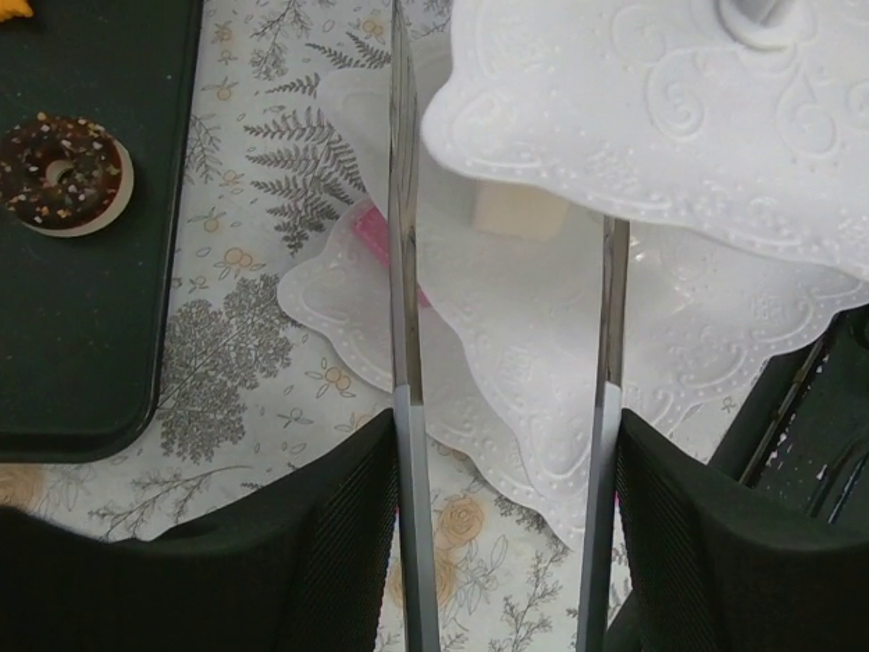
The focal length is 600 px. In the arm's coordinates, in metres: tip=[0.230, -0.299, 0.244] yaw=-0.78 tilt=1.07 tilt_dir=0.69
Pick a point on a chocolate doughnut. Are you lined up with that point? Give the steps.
Chocolate doughnut: at (59, 170)
Going straight down, the gripper lands at: (455, 437)
Error right in the picture ~ -0.233 m
Error up in the picture ~ 0.151 m
Picture right, in the arm's axes = (cos(yaw), sin(yaw)) = (cos(-0.78), sin(-0.78)) = (0.711, -0.703)
Picture up, in the arm's axes = (-sin(yaw), cos(yaw)) = (0.703, 0.711)
Move = error right * picture right + error up * picture up = -0.233 * (0.711, -0.703) + 0.151 * (0.703, 0.711) = (-0.060, 0.271) m
Target = tip + move = (0.230, -0.299) + (-0.060, 0.271) = (0.170, -0.028) m
Distance to move = sqrt((-0.060)**2 + 0.271**2) = 0.278 m
Lined up (within 0.02 m)? 0.278 >= 0.02, so no
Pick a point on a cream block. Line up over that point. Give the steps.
Cream block: at (517, 212)
Going straight down, the gripper lands at: (455, 437)
Error right in the picture ~ 0.015 m
Error up in the picture ~ 0.088 m
Picture right, in the arm's axes = (cos(yaw), sin(yaw)) = (cos(-0.78), sin(-0.78)) = (0.711, -0.703)
Picture up, in the arm's axes = (-sin(yaw), cos(yaw)) = (0.703, 0.711)
Move = error right * picture right + error up * picture up = 0.015 * (0.711, -0.703) + 0.088 * (0.703, 0.711) = (0.073, 0.052) m
Target = tip + move = (0.230, -0.299) + (0.073, 0.052) = (0.303, -0.247) m
Distance to move = sqrt(0.073**2 + 0.052**2) = 0.090 m
Lined up before the move (within 0.02 m)? 0.090 >= 0.02, so no
